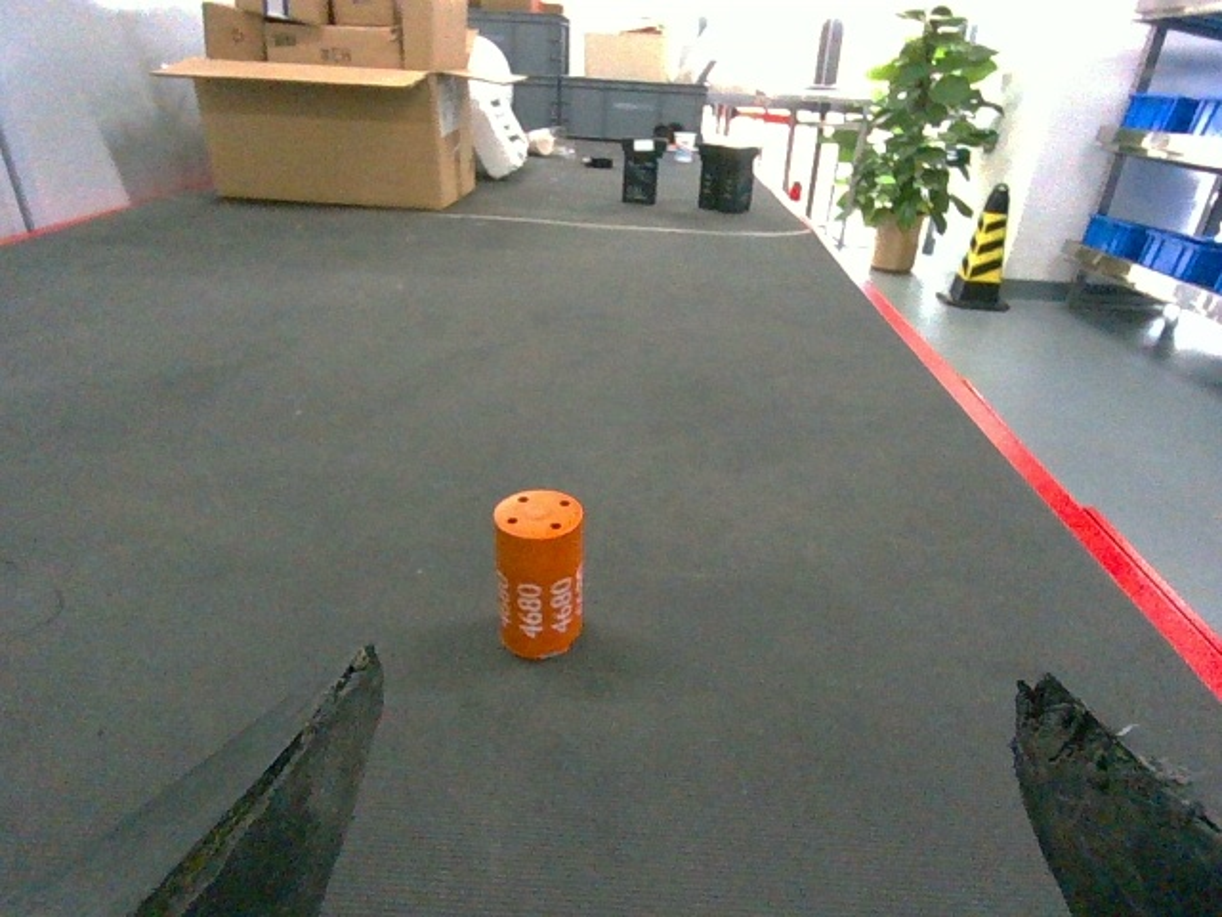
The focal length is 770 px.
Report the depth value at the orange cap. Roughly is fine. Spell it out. Thirty-seven centimetres
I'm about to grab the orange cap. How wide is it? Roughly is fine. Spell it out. Four centimetres
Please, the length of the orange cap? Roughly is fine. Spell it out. Nine centimetres
